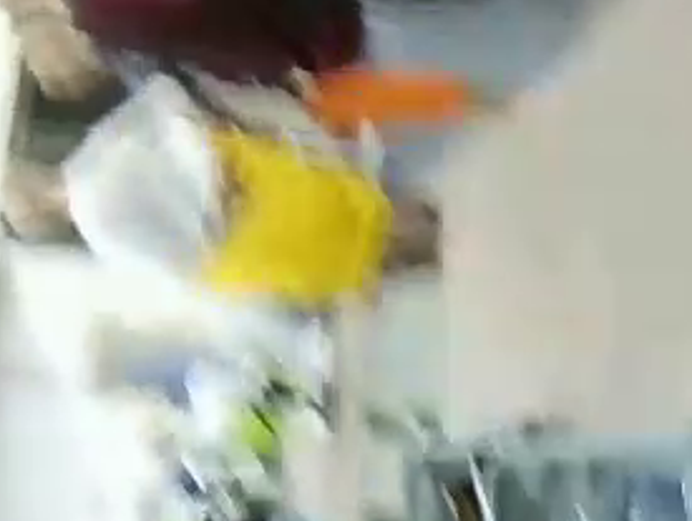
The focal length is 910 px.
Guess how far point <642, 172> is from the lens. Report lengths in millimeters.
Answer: 661 mm.
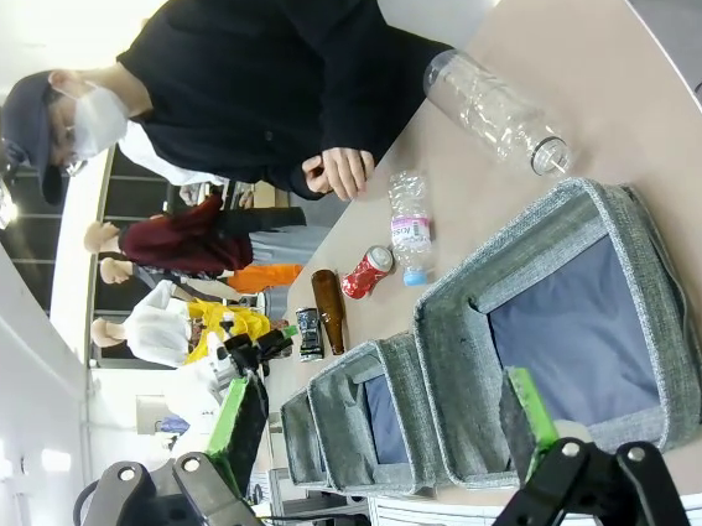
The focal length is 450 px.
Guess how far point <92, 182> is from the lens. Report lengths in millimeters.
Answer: 5966 mm.
